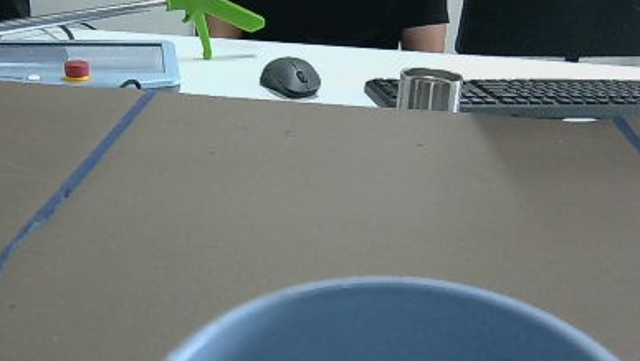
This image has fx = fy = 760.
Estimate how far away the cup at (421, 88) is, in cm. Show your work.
True size: about 5.5 cm
Edges: (399, 87), (460, 91)
Size in pixels = sqrt((460 - 399)^2 + (91 - 87)^2) = 61 px
Distance from the camera = focal length * true size / size in pixels = 760 * 5.5 / 61 = 68.5 cm
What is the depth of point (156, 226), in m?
0.424
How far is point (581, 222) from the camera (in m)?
0.466
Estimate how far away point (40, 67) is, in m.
0.984
